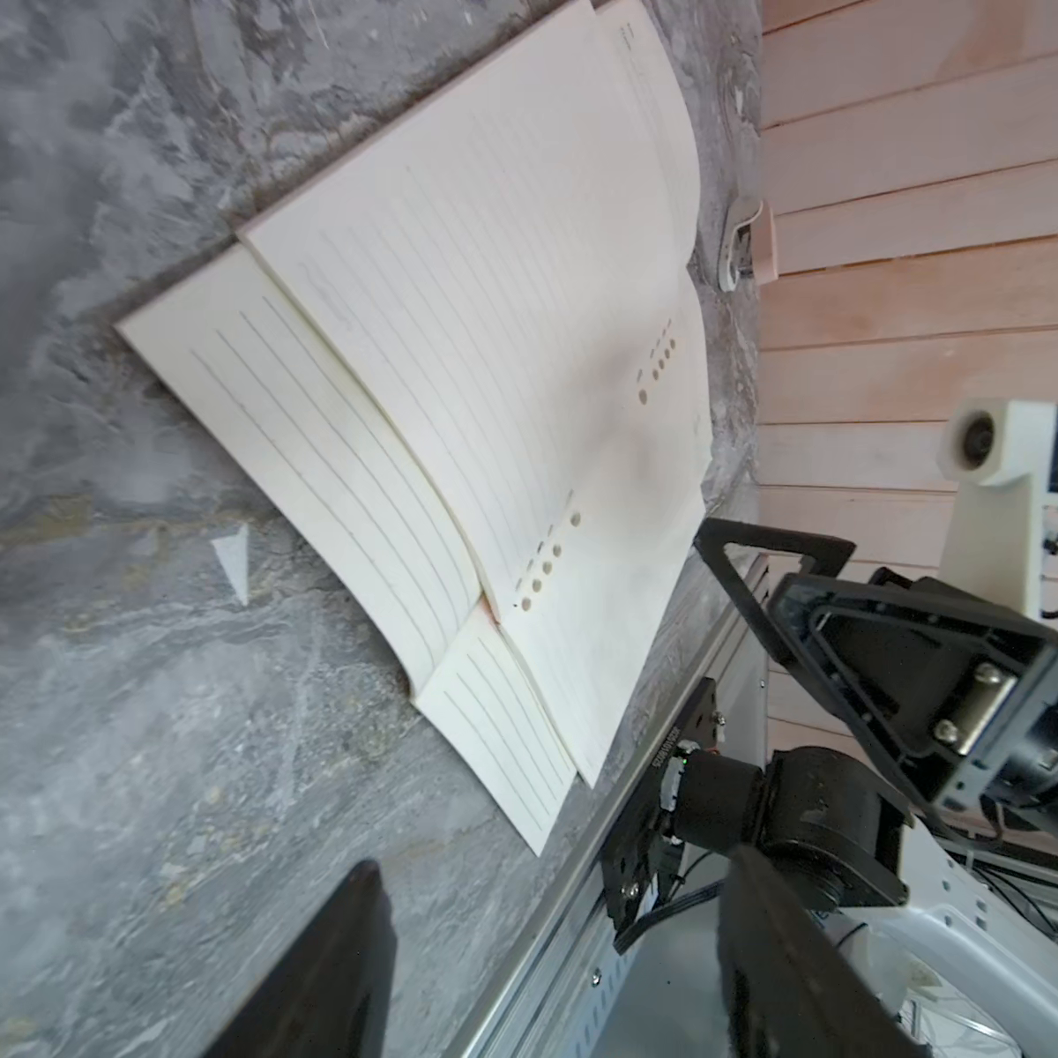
From the camera's viewpoint, should the page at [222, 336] be moved right or left to close the sideways gap to the notebook? Right.
To move the page off the picture by the shortest route, should it be slid left or right? Left.
